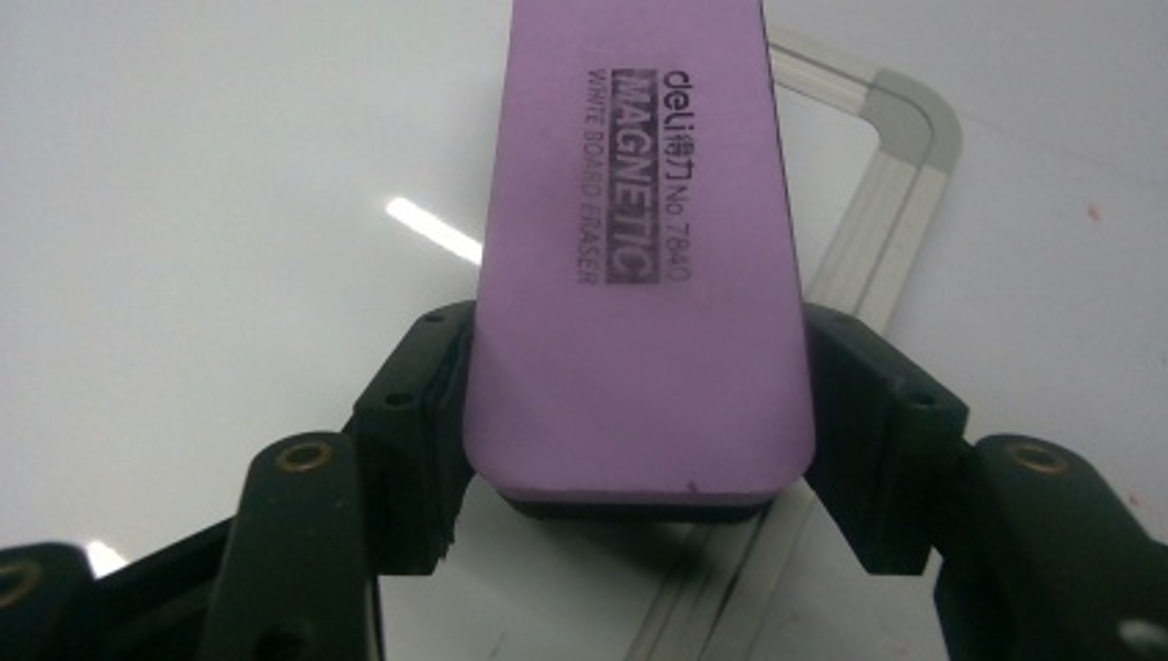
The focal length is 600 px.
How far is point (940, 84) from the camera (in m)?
0.17
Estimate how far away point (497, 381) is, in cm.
8.6
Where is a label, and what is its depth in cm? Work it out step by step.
Position in the image: (637, 106)
Opposite edges: (584, 175), (692, 177)
Apparent size = sqrt((692 - 584)**2 + (177 - 175)**2) = 108 px
True size ~ 1.7 cm
Distance = focal length * true size / apparent size = 600 * 1.7 / 108 = 9.4 cm
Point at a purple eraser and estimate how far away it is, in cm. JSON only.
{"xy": [637, 395], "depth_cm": 8.3}
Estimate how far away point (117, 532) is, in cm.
10.9
